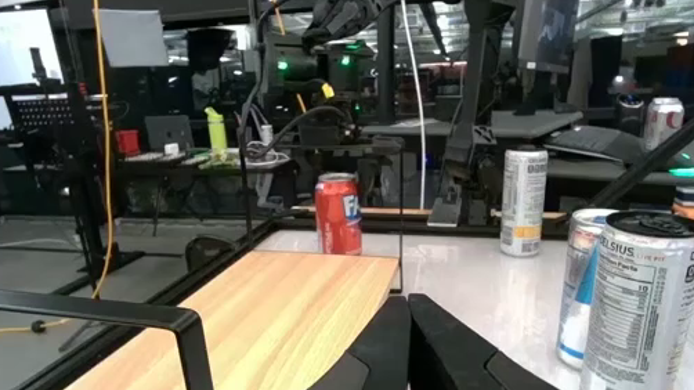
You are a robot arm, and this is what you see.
### If the camera had to face the tall can at 653,244 squarely, which way would it rotate, right or left?
a: right
b: left
a

### If this photo were flipped left to right, would the light wooden strip at 288,307 appear to the left or right of the blue-and-silver can at 588,219?
a: left
b: right
b

### Measuring the gap starting at the blue-and-silver can at 588,219 and ending at the gripper, which direction would the ruler point, from the camera's view, right or left?
a: right
b: left
b

### To nest the tall can at 653,244 onto the light wooden strip at 288,307, which horizontal direction must the tall can at 653,244 move as the camera sees it: right or left?
a: left
b: right
a

